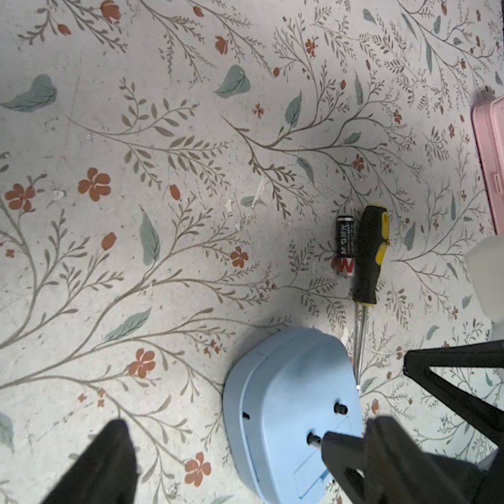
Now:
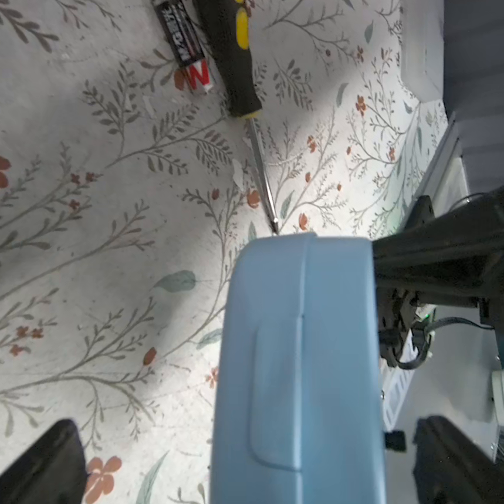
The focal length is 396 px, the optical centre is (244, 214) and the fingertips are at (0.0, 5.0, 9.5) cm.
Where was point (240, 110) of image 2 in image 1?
[361, 298]
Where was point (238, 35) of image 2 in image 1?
[377, 256]
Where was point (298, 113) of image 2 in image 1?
[396, 325]
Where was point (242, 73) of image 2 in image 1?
[370, 278]
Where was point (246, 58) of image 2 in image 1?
[376, 271]
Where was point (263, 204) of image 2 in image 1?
[353, 369]
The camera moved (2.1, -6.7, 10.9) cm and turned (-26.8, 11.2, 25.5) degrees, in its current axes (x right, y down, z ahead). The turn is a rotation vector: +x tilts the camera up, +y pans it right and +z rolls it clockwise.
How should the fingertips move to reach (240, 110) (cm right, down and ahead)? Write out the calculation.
Same point in image 1: (361, 298)
Lens distortion: small, but non-square pixels can throw off triangulation
Estimated depth ≈ 22.1 cm
Right of the camera ≈ -0.2 cm
Down from the camera ≈ -5.5 cm
Offset = (right, down, depth) - fingertips = (-0.2, -5.5, 22.1) - (0.0, 5.0, 9.5) = (-0.2, -10.5, 12.6) cm
Between the fingers? no
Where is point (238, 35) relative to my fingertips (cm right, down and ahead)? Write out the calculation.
Same point in image 1: (377, 256)
Lens distortion: small
Corrected for the turn = (377, 256) rotated by (26.8, -11.2, -25.5) degrees = (267, 23)
Shift in x = 267 - 238 = 29 px
Pixels from centre = 267 - 244 = 23 px
Depth = (focal length * move right - pixels from centre * move ahead) / shift = (396 * 2.1 - 23 * 10.9) / 29 = (831.6 - 250.7) / 29 = 580.9 / 29 = 20.0 cm
Right of the camera ≈ -0.3 cm
Down from the camera ≈ -8.5 cm
Offset = (right, down, depth) - fingertips = (-0.3, -8.5, 20.0) - (0.0, 5.0, 9.5) = (-0.3, -13.5, 10.5) cm
Between the fingers? no
